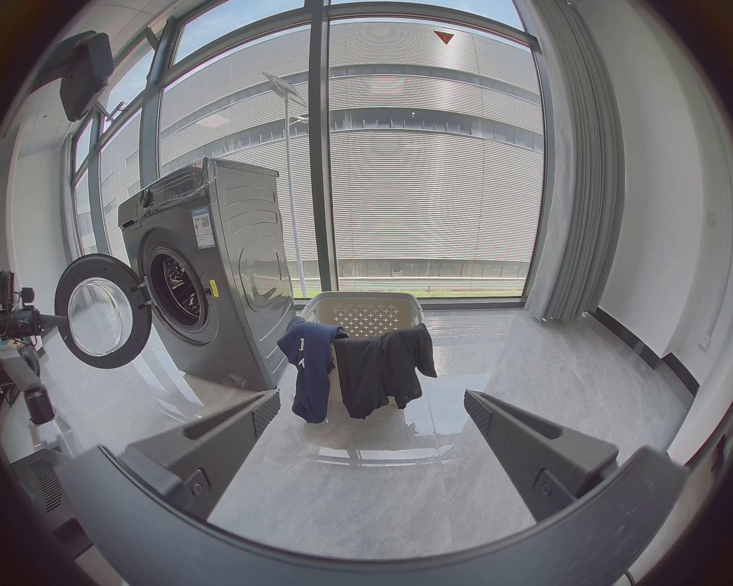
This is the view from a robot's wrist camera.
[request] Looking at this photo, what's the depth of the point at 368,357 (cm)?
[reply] 52.6 centimeters.
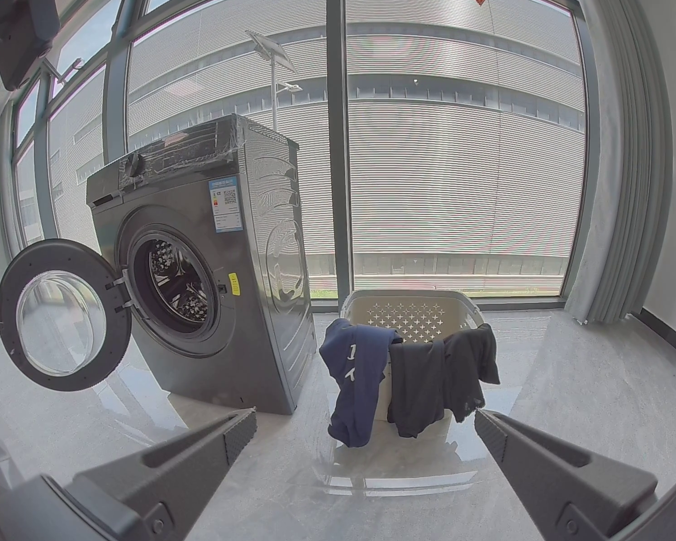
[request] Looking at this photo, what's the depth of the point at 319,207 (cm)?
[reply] 120.3 centimeters.
